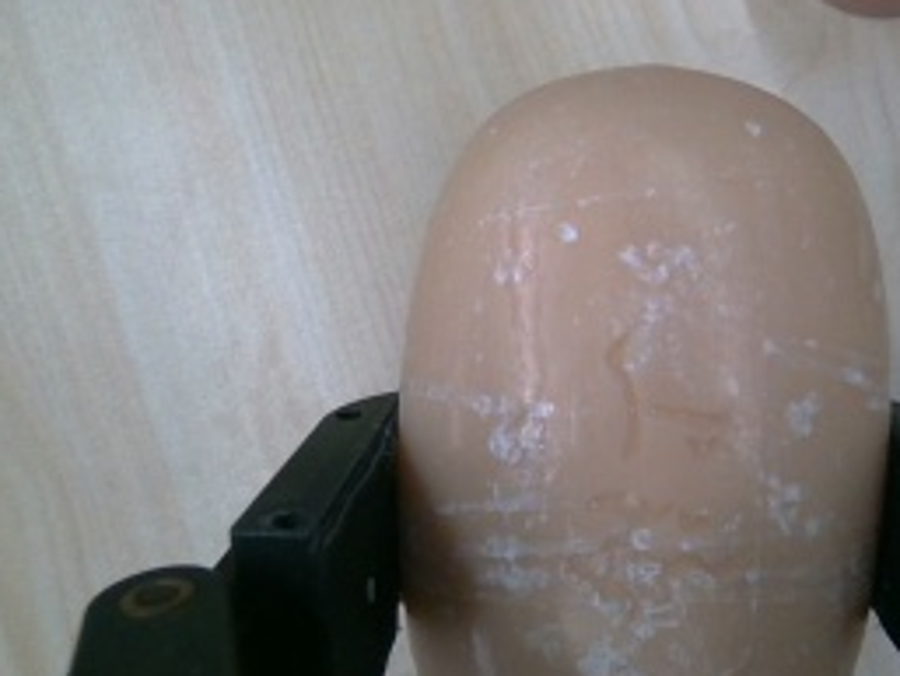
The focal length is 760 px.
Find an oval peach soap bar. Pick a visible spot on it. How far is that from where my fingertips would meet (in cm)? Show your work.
Where the fingertips would meet: at (615, 446), depth ≈ 11.2 cm
Oval peach soap bar: at (642, 453), depth ≈ 7.1 cm
Forward = object depth − fingertip depth = 7.1 − 11.2 = -4.1 cm
Right of the fingertips ≈ -0.1 cm
Down from the fingertips ≈ -0.2 cm
Total distance = √(forward² + right² + down²) = √((-4.1)² + (-0.1)² + (-0.2)²) = 4.1 cm
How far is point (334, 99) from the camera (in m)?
0.146
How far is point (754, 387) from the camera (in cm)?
7.1
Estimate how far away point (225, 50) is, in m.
0.147
